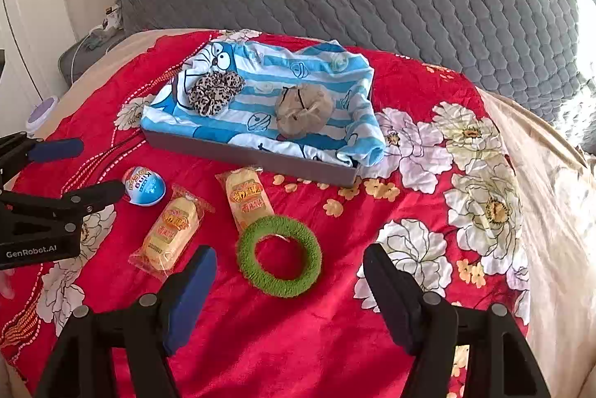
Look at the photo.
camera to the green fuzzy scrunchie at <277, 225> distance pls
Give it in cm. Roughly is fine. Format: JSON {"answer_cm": 23}
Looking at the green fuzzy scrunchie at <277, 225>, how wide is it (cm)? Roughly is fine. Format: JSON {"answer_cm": 8}
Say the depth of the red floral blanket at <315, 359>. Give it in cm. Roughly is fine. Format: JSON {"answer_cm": 19}
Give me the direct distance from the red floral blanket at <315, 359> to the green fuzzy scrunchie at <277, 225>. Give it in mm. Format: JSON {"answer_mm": 132}
